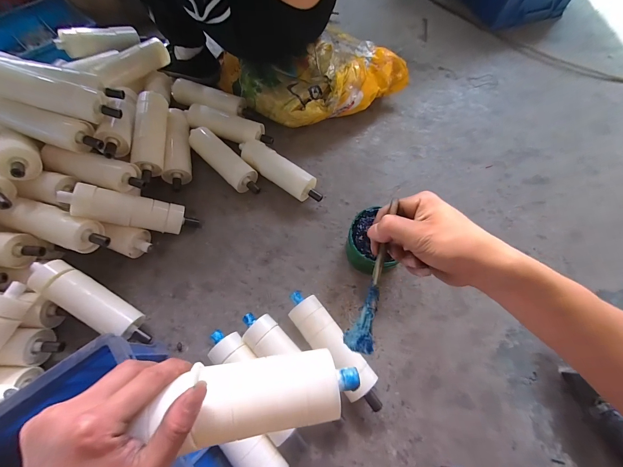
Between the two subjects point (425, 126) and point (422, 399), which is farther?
point (425, 126)

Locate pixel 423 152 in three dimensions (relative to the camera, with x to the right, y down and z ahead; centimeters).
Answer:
(28.3, -20.4, 71.5)

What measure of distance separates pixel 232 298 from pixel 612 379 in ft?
1.696

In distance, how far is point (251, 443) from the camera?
1.366ft

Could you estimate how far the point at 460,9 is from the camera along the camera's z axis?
40.32 inches

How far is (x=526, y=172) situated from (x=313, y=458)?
0.784 meters

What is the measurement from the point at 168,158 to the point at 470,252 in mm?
614

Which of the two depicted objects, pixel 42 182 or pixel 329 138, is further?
pixel 329 138

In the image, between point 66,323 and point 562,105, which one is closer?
point 66,323

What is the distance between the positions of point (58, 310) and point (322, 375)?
53.5cm

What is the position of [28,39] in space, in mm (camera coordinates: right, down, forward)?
(-808, -554, 810)

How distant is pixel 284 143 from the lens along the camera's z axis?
2.279 ft

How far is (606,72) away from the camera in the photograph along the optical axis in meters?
0.883

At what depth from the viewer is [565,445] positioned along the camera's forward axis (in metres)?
0.479

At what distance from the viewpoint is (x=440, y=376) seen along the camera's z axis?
0.512 metres

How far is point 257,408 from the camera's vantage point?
0.228 metres

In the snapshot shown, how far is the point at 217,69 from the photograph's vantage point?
778 millimetres

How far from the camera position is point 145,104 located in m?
0.625

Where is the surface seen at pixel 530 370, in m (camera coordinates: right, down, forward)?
(0.401, 0.251, 0.519)

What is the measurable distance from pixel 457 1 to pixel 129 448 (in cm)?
144.2

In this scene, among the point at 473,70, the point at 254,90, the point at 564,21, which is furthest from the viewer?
the point at 564,21

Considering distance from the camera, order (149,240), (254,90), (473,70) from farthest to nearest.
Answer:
(473,70), (254,90), (149,240)

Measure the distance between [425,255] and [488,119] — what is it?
0.720m
